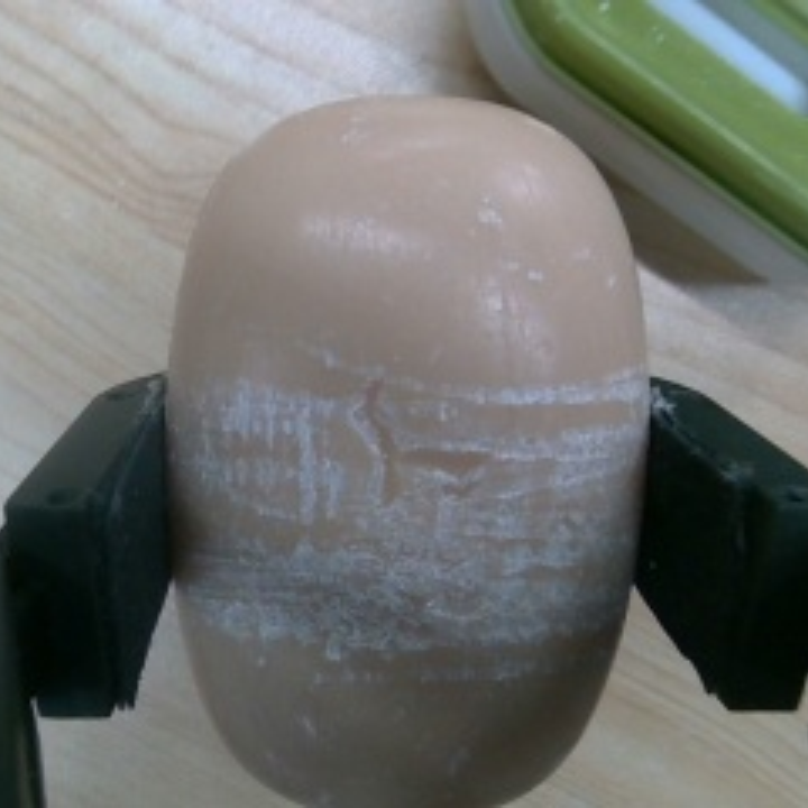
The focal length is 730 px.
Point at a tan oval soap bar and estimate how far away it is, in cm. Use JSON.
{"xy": [405, 409], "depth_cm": 7.0}
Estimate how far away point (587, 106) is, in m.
0.109
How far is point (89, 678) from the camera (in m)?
0.069
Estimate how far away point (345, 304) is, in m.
0.068
